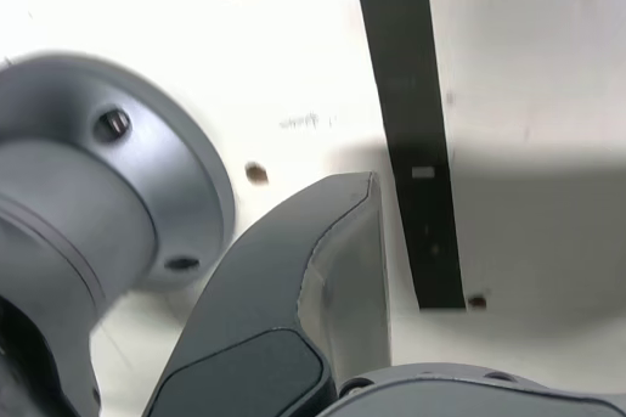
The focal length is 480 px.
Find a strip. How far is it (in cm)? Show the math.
Location: (415, 135)
Edges: (382, 122), (441, 111)
Apparent size = √((441 − 382)² + (122 − 111)²) = 60 px
True size ≈ 2.0 cm
Distance from the camera = focal length × true size ÷ apparent size = 480 × 2.0 ÷ 60 = 16.0 cm
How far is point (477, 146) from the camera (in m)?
0.16
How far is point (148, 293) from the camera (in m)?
0.23
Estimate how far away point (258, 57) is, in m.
0.15
